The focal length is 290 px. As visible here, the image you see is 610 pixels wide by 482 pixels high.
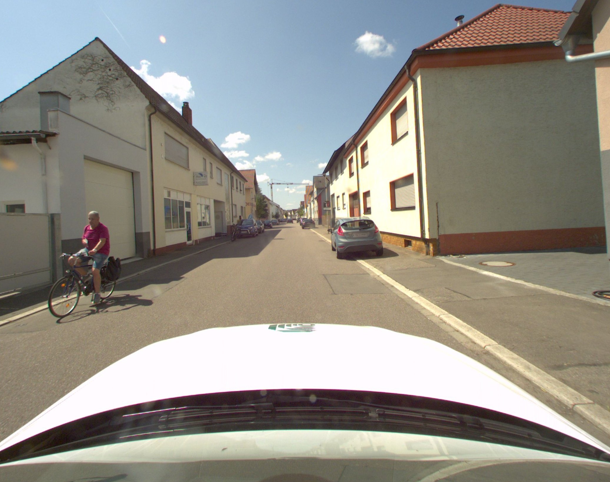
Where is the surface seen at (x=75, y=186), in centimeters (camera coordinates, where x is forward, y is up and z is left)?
(807, 161, 691)

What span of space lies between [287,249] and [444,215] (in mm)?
6974

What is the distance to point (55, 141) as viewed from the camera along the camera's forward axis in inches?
291

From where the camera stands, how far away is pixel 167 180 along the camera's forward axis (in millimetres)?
14439

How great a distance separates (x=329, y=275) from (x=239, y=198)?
28.8 metres

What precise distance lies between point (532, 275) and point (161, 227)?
46.1 feet

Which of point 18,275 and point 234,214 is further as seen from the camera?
point 234,214

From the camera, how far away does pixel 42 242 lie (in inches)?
280

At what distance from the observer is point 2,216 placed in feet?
19.9

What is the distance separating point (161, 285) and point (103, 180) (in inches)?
228

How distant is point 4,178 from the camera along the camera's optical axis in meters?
7.39

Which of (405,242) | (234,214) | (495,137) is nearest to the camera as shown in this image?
(495,137)

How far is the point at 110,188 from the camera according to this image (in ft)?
33.4

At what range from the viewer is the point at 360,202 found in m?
19.0

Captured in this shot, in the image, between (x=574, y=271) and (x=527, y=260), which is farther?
(x=527, y=260)

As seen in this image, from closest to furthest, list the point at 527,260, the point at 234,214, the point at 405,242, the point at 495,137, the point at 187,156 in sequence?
the point at 527,260 < the point at 495,137 < the point at 405,242 < the point at 187,156 < the point at 234,214

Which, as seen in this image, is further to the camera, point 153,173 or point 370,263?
point 153,173

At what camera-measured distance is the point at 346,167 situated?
2360cm

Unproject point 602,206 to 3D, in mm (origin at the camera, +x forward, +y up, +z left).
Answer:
(4375, 505, -4273)

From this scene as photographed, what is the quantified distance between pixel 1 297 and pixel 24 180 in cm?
333

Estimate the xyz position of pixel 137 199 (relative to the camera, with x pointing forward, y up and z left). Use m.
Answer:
(11.83, 1.77, 7.26)

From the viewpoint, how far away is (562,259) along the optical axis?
780 cm

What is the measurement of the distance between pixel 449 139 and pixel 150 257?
12612mm
